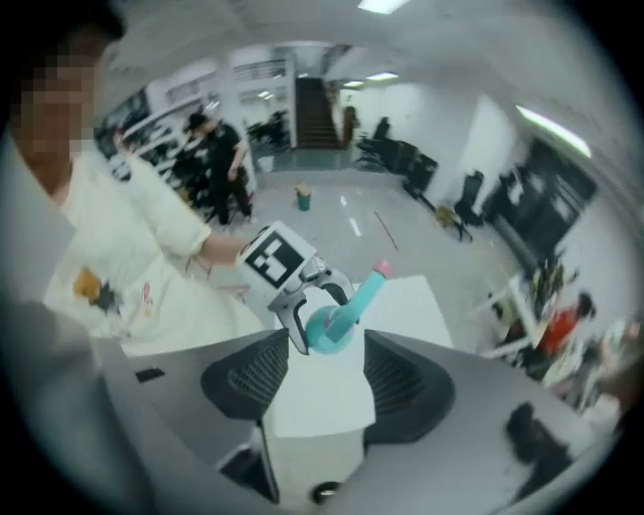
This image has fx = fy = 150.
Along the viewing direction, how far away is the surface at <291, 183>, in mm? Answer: That's 2994 mm.
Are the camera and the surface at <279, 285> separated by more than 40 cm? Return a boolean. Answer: false
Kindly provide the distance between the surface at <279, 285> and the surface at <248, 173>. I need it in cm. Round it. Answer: Approximately 313 cm.
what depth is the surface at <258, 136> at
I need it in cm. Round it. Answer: Maybe 363 cm.
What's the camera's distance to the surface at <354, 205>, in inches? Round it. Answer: That's 103 in.
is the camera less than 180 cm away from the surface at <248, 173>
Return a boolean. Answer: false
